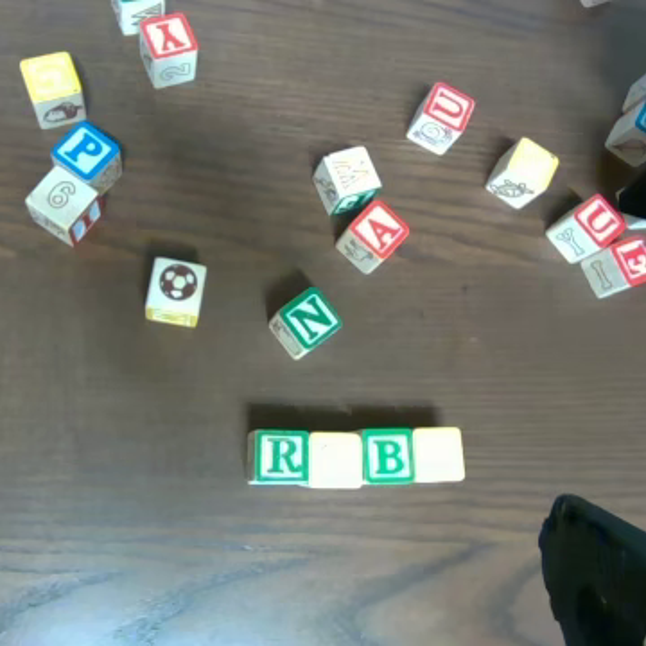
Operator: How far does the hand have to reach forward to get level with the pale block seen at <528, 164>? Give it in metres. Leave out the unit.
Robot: 0.325
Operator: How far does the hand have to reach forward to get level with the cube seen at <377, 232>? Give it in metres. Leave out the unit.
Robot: 0.275
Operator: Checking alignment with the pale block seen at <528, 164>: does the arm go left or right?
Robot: right
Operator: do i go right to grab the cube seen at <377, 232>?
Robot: Yes
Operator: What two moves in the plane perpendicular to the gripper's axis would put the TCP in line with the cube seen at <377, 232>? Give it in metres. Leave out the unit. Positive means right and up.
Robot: (0.075, -0.035)
